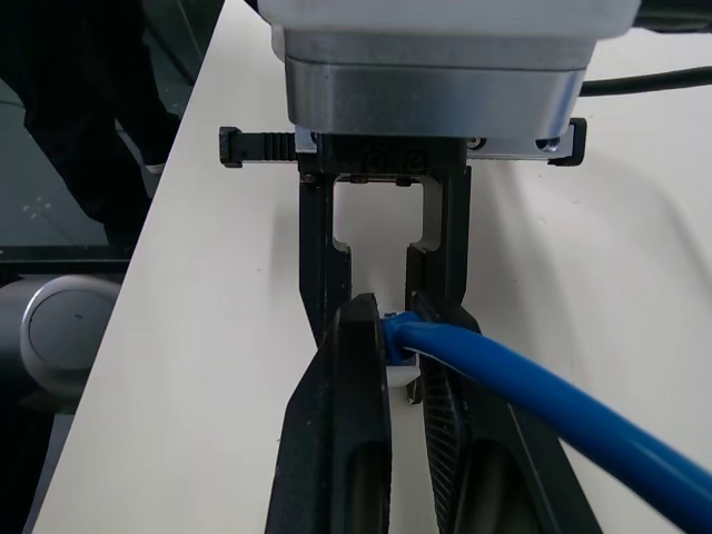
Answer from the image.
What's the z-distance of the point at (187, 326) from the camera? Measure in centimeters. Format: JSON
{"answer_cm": 16.6}
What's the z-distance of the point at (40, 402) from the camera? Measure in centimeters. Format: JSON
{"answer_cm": 27.3}
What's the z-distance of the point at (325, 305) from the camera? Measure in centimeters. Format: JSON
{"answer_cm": 12.3}
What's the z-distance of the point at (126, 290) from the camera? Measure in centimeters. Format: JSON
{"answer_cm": 17.5}
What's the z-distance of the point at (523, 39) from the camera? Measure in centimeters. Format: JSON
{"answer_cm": 6.6}
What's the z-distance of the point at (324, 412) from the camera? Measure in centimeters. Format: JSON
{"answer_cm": 6.4}
